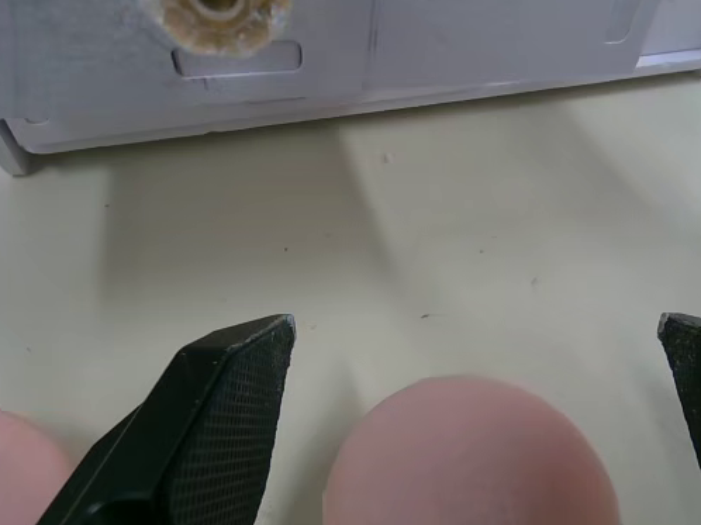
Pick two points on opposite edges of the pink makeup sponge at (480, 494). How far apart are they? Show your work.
Actual size ≈ 5.3 cm
Opposite edges: (324, 494), (615, 494)
Apparent size = 615 - 324 = 291 px
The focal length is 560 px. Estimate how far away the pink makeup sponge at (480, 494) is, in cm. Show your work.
Distance = focal length × actual size / apparent size = 560 × 5.3 / 291 = 10.2 cm
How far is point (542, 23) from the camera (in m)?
0.197
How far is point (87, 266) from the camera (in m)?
0.149
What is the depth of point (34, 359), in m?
0.128
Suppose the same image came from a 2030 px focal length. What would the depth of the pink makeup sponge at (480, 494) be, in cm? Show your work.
Distance = focal length × actual size / apparent size = 2030 × 5.3 / 291 = 37.0 cm
